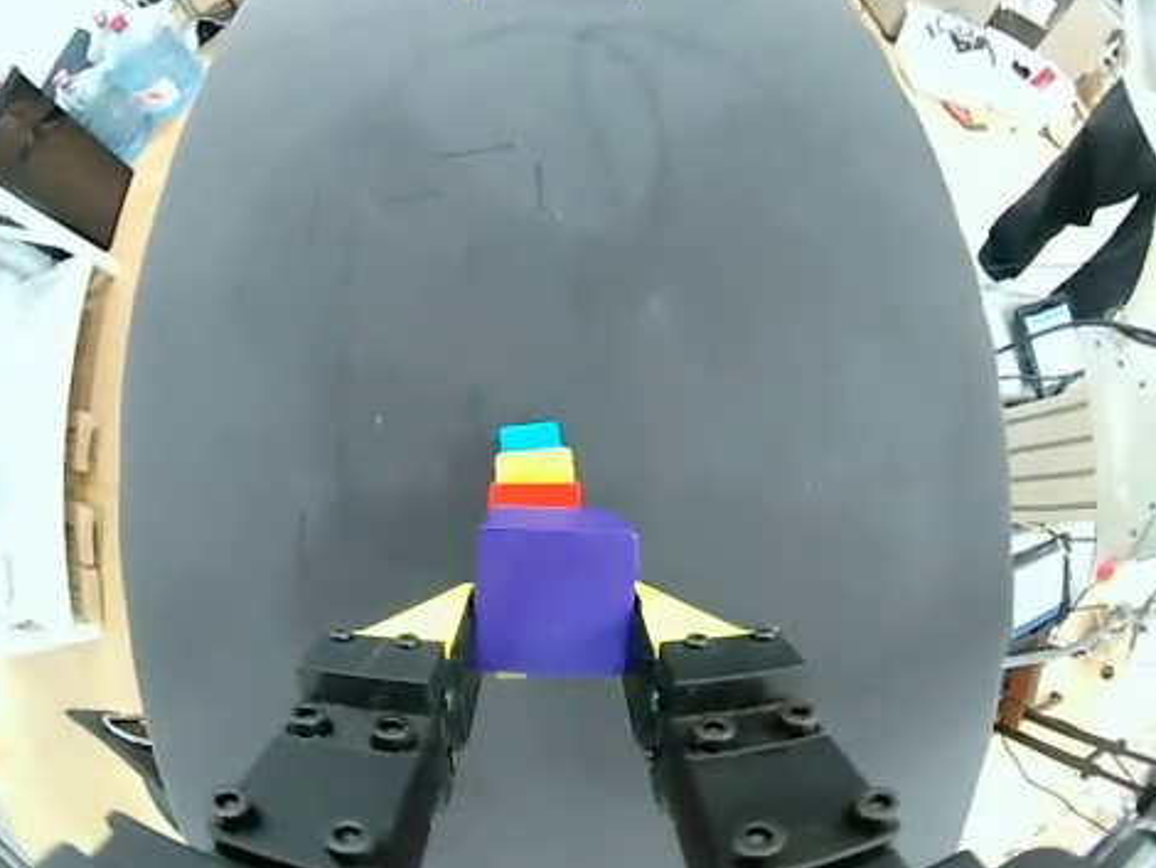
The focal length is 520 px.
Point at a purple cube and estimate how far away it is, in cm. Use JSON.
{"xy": [557, 569], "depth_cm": 8.9}
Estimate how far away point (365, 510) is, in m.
0.292
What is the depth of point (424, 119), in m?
0.343
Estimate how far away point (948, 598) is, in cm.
25.9
